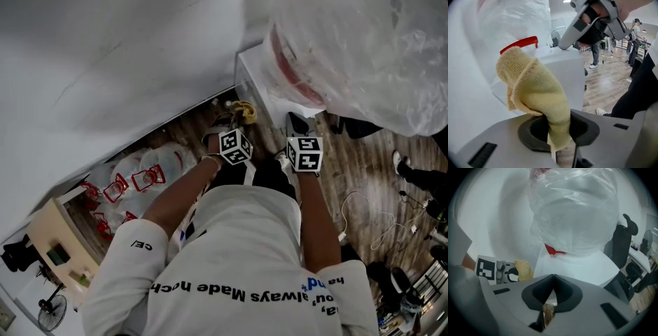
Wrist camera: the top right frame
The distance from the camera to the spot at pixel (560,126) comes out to 0.073 metres.
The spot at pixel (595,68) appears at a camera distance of 1.390 metres.
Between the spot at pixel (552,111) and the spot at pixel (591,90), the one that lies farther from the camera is the spot at pixel (591,90).
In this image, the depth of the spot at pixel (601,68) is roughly 1.314 metres.
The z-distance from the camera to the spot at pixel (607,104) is 0.653 metres.
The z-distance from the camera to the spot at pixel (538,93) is 0.065 metres.
